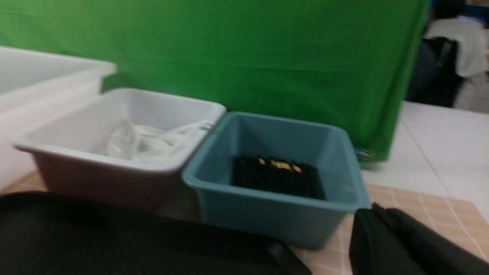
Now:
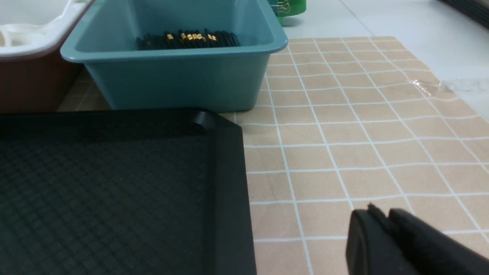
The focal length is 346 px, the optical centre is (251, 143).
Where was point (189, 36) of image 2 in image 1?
[278, 165]
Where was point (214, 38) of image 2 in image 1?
[299, 170]
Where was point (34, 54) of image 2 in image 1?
[162, 172]
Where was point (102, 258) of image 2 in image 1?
out of view
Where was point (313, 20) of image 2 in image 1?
[392, 167]
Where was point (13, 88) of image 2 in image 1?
[137, 191]
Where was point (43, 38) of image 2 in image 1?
[171, 159]
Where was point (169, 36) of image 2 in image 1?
[261, 161]
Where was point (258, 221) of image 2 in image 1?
out of view
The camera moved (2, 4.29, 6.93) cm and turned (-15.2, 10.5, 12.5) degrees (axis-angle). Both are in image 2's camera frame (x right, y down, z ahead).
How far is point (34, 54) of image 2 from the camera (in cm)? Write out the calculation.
Same point in image 1: (162, 172)
Lens distortion: small
Corrected for the turn = (162, 172) rotated by (15.2, -10.5, -12.5) degrees = (89, 106)
Parallax in x = 89 - 34 = 55 px
Pixels from centre = 89 - 251 = -162 px
Depth = (focal length * move right - pixels from centre * move ahead) / parallax = (346 * 2 - (-162) * 6.93) / 55 = (692 - (-1122.66)) / 55 = 1814.66 / 55 = 33.0 cm
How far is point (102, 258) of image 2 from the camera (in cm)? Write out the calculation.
Same point in image 1: out of view, so can't triangulate
Estimated depth ~ 25.5 cm
